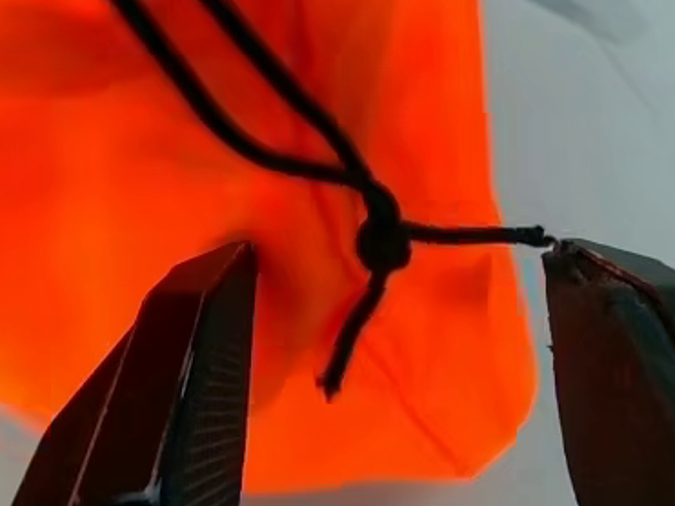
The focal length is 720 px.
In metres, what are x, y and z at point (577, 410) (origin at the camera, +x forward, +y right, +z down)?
(0.087, 0.029, 0.019)

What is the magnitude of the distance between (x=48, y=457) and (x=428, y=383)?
0.07 meters

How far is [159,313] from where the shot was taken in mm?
75

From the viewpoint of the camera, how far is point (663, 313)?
74 millimetres

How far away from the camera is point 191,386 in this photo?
0.07 meters

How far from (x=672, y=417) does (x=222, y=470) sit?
0.04m

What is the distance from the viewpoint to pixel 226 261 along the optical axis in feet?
0.29

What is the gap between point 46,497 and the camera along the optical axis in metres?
0.06

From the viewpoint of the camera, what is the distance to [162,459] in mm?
62

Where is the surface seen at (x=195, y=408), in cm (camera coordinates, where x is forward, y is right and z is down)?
(6.9, -1.4, 1.5)

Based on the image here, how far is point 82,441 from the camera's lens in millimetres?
65

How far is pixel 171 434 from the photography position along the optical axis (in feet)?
0.21

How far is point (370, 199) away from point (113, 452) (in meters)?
0.05

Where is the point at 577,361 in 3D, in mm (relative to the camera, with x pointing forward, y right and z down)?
(87, 29, 13)

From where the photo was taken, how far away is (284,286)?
103 millimetres

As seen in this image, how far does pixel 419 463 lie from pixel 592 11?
0.20 metres

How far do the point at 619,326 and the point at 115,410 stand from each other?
5.1 centimetres
